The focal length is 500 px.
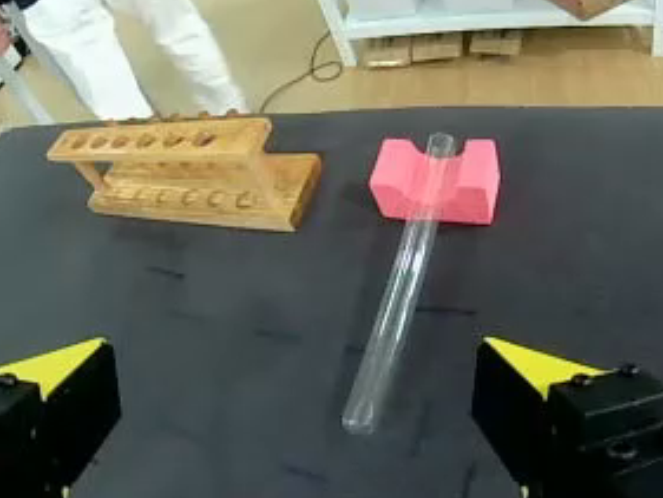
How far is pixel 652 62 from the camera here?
1.28 m

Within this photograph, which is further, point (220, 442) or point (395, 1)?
point (395, 1)

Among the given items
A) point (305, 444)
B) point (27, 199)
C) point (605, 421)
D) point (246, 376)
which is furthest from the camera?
point (27, 199)

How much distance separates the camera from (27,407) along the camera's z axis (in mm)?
70

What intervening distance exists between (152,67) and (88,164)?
2294mm

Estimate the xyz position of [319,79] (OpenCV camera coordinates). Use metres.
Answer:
(-0.043, -0.641, 1.811)

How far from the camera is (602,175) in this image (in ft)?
1.02

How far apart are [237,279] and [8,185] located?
17.29 inches

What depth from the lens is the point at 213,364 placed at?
328mm

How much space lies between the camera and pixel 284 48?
203.0 centimetres

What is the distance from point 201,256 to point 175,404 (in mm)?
125

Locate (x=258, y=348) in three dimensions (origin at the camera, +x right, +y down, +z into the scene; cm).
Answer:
(-4.8, 6.7, 32.6)

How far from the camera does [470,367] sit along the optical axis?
274mm

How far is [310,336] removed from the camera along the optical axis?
32.0 centimetres

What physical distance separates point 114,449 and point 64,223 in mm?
275

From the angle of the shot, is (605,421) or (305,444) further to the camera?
(305,444)

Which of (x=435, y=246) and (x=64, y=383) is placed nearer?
(x=64, y=383)

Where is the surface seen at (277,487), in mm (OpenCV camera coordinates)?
(-30, 141, 267)

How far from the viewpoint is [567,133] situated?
34.2cm

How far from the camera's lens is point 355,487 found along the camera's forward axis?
0.26 m

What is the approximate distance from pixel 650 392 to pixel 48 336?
445 mm

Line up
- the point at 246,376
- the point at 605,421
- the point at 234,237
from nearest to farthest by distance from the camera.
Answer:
1. the point at 605,421
2. the point at 246,376
3. the point at 234,237

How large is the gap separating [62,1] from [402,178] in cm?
108.5
